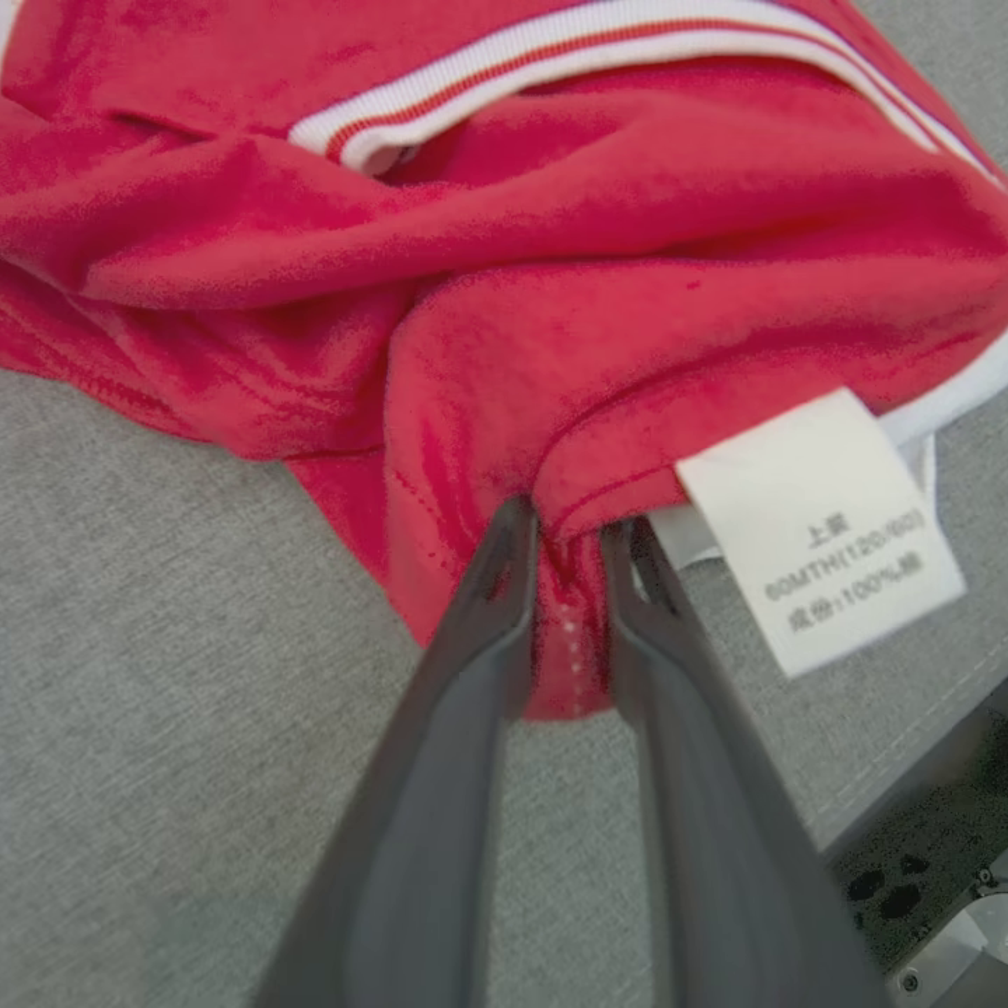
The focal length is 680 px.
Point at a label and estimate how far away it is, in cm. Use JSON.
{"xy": [821, 531], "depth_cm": 8.8}
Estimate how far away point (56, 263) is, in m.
0.118
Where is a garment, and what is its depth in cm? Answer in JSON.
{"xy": [634, 282], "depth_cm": 10.4}
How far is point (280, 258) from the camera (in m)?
0.113
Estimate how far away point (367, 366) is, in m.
0.131
